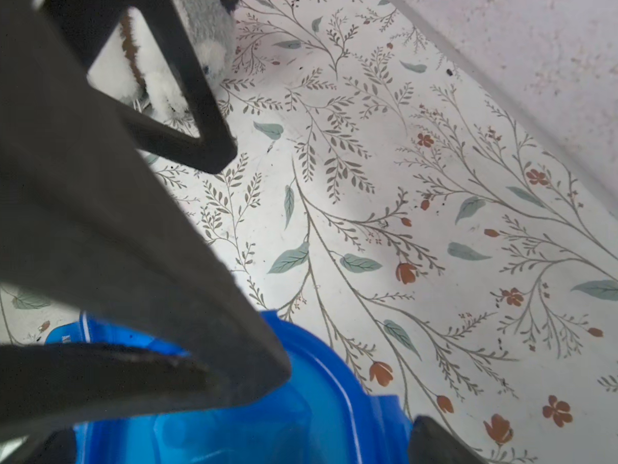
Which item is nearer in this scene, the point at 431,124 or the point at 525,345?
the point at 525,345

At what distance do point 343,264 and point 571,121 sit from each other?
0.254 m

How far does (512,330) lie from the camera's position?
27.2cm

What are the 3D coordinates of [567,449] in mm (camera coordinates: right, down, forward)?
(154, 125, 242)

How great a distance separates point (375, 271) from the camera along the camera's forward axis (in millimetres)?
281

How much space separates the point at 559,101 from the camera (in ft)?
1.216

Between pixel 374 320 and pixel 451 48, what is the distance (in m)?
0.305

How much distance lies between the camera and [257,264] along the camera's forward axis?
27.3 centimetres

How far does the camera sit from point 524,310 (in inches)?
11.04

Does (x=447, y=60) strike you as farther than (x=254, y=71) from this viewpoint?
Yes

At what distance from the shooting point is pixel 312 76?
0.375 metres

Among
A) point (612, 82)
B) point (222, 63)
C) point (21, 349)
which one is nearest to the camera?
point (21, 349)

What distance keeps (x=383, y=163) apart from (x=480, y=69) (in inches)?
6.39

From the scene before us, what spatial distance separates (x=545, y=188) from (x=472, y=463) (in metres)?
0.306

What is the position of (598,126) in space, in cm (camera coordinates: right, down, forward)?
(24.3, -8.4, 35.4)

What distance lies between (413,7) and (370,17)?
2.17 inches

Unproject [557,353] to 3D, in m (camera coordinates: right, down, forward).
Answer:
(0.164, 0.078, 0.269)

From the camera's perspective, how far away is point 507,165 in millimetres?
341

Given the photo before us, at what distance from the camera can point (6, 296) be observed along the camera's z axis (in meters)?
0.234

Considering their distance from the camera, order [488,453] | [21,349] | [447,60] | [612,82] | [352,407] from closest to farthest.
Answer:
[21,349]
[352,407]
[488,453]
[612,82]
[447,60]

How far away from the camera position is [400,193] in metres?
0.317

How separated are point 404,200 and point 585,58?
18.7cm

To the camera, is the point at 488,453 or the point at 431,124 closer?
the point at 488,453
